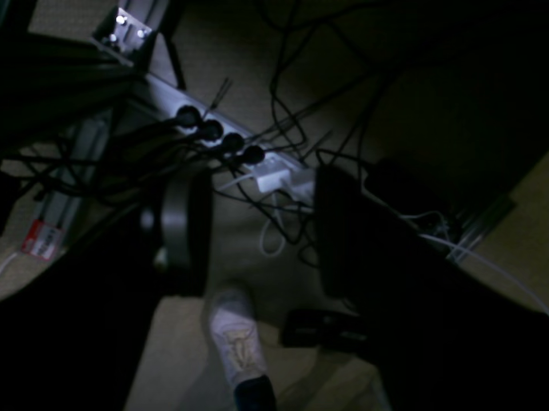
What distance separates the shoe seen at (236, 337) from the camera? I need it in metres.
0.693 metres, roughly.
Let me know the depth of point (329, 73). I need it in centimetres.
It's 55.3 centimetres away.
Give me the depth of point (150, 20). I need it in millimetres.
It's roughly 409 millimetres from the lens.
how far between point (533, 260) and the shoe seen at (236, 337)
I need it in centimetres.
Straight line: 81.0 centimetres.
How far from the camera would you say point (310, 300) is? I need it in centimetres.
That's 80.4 centimetres.
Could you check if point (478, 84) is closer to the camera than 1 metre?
yes
